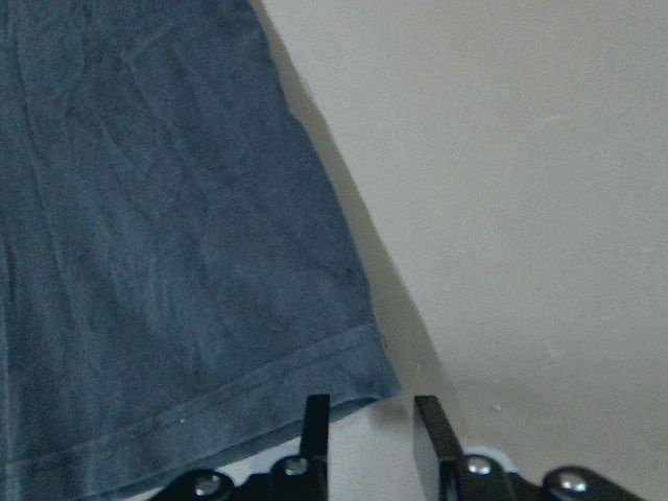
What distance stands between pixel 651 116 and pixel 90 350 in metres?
0.228

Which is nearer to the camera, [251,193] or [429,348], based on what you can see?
[429,348]

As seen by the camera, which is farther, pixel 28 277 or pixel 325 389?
pixel 28 277

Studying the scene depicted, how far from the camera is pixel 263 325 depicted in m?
0.183

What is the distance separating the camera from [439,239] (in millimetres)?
172

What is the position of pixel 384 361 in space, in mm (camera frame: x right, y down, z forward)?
(17, 39, 166)

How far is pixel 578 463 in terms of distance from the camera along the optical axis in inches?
5.85

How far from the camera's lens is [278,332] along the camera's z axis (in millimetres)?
181

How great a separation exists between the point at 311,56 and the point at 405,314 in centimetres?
11.1

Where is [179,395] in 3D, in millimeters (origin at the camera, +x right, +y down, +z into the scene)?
(-62, 58, 190)

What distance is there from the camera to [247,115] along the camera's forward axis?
7.81 inches

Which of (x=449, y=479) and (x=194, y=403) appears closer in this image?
(x=449, y=479)

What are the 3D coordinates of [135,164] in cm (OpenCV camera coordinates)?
(-8.7, -3.7, 20.9)

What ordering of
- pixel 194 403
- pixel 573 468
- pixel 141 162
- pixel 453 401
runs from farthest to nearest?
pixel 141 162 → pixel 194 403 → pixel 453 401 → pixel 573 468

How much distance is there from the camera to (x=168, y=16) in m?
0.215

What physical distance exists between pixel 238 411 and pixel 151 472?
45 millimetres

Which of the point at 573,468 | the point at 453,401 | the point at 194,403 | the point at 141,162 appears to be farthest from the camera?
the point at 141,162

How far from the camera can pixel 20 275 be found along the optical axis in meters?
0.220

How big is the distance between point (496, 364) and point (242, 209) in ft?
0.361

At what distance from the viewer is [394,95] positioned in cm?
18.4

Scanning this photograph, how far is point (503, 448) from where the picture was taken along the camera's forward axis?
0.509ft

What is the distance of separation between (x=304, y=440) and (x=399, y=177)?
10.0 centimetres

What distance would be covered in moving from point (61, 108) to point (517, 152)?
0.673 ft
